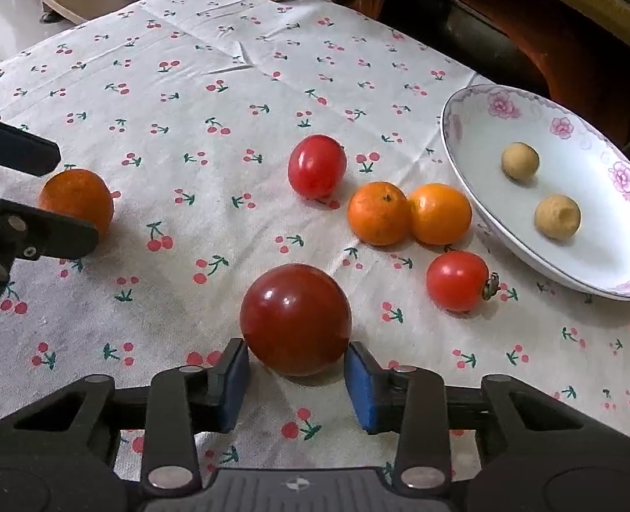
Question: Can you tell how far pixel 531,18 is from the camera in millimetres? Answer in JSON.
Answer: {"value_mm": 362}

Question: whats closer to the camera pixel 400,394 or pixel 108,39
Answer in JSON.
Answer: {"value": "pixel 400,394"}

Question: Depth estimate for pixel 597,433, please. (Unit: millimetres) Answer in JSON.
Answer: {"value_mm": 61}

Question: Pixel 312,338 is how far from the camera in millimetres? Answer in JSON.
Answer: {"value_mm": 147}

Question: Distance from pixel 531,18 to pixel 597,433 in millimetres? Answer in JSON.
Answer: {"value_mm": 449}

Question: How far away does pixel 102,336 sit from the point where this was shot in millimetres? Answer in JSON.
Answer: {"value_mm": 161}

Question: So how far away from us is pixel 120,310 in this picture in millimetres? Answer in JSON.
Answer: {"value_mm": 169}

